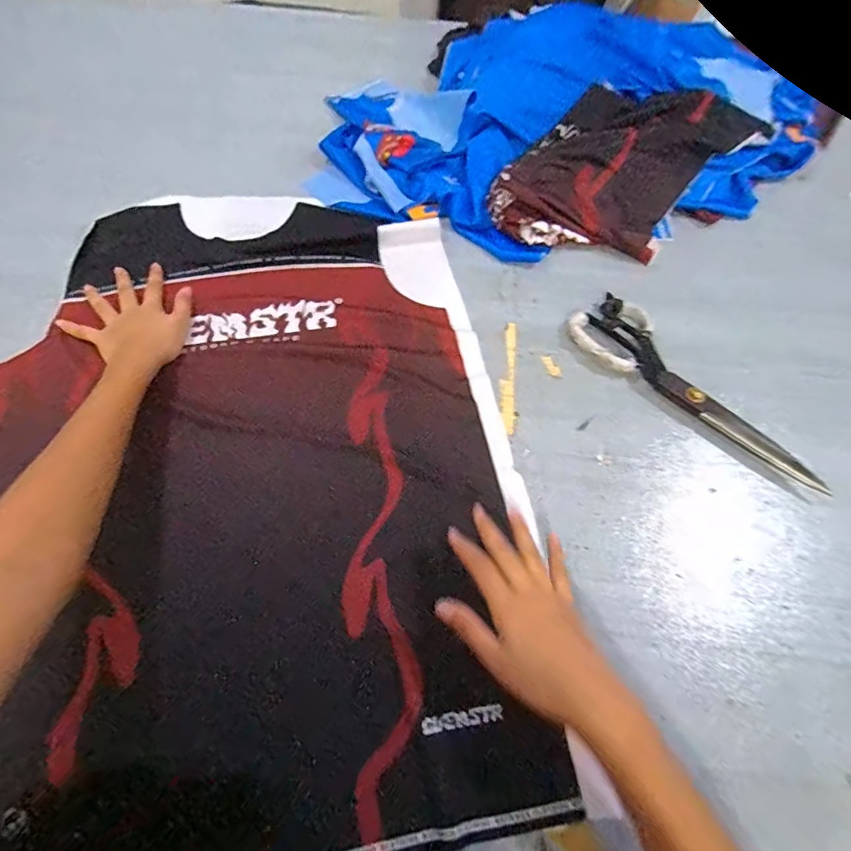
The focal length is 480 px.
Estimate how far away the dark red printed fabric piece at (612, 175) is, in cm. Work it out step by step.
Edges: (487, 207), (771, 126)
True size across the line of sight ≈ 39.2 cm
Size in the image = √((771 - 487)² + (207 - 126)²) = 295 px
Distance = focal length · true size / size in the image = 480 · 39.2 / 295 = 63.8 cm
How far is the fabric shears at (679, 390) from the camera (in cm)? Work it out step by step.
Edges: (571, 315), (830, 490)
True size across the line of sight ≈ 32.5 cm
Size in the image = √((830 - 571)² + (490 - 315)²) = 313 px
Distance = focal length · true size / size in the image = 480 · 32.5 / 313 = 49.8 cm
